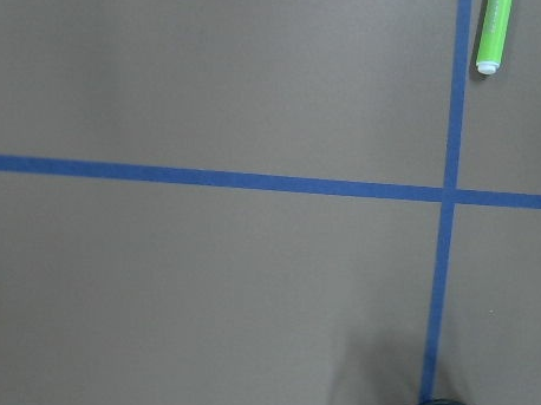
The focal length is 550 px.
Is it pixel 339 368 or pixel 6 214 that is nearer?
pixel 6 214

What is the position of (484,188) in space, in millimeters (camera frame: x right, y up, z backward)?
(151, 10, -388)

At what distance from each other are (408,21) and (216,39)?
0.423ft

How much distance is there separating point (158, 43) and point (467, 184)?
0.228 metres

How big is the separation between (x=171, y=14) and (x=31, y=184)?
0.451 ft

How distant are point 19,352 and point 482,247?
32.2 centimetres

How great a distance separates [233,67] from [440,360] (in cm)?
25.0

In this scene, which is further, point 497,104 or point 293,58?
point 497,104

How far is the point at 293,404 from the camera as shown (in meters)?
0.375

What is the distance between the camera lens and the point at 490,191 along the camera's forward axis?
0.389 metres

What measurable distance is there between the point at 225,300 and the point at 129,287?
6.3 centimetres

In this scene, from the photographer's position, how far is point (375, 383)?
1.257ft

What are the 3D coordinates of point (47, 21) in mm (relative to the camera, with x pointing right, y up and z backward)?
(-135, 109, -340)

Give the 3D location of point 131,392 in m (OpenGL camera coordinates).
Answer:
(-0.092, -0.126, -0.358)

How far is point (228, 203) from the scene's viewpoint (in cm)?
36.2

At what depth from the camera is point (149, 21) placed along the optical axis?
0.349 metres

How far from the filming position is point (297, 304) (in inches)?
14.64

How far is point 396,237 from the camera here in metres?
0.380

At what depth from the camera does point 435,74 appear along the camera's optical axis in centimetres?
37.9

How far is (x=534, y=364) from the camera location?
1.317 feet

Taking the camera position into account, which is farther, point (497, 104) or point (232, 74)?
point (497, 104)
